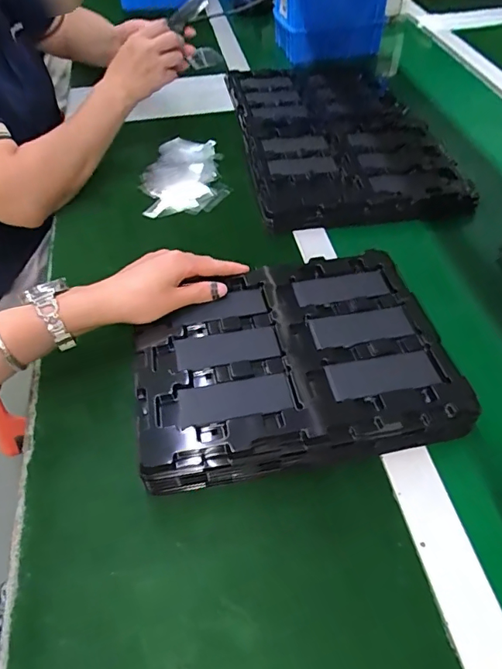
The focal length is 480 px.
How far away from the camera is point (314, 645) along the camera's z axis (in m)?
0.32

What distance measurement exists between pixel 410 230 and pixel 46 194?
467 mm

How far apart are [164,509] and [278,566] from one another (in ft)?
0.33

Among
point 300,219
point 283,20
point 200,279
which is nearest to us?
point 200,279

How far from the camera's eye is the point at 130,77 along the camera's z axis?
69.2 centimetres

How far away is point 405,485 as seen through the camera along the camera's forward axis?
39.0 cm

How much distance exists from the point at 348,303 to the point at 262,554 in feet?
0.80

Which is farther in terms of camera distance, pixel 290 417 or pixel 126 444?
pixel 126 444

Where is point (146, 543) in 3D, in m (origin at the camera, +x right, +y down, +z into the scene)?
(-0.080, 0.160, 0.368)

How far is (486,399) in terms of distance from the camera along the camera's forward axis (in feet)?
1.60

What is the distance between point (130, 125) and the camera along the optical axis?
2.561 ft

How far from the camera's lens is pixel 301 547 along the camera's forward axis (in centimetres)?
36.6

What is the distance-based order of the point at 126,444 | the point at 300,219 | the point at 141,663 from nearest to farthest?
the point at 141,663, the point at 126,444, the point at 300,219

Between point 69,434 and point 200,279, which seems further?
point 200,279

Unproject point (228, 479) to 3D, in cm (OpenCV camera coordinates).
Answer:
(-1.9, 11.9, 39.3)

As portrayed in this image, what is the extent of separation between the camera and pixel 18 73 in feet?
2.54

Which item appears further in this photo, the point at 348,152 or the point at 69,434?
the point at 348,152

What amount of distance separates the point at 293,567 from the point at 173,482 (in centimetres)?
11.0

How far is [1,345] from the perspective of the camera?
1.361 feet

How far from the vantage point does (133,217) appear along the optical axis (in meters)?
0.69

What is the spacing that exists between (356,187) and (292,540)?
460mm

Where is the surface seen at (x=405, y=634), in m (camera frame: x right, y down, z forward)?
(0.104, 0.202, 0.324)

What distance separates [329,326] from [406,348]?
7.3 cm
